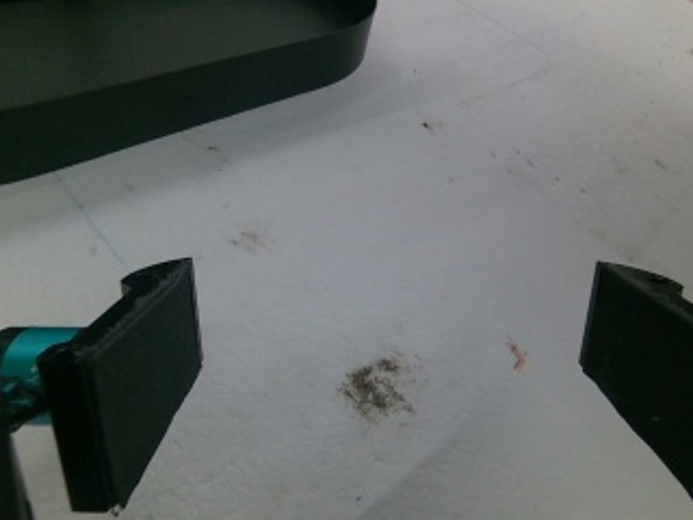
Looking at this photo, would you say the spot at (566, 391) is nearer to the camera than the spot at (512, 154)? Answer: yes
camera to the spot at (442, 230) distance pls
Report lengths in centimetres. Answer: about 21.3 cm
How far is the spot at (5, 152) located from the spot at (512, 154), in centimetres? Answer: about 24.2 cm
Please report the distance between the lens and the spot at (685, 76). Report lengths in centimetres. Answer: about 42.6 cm
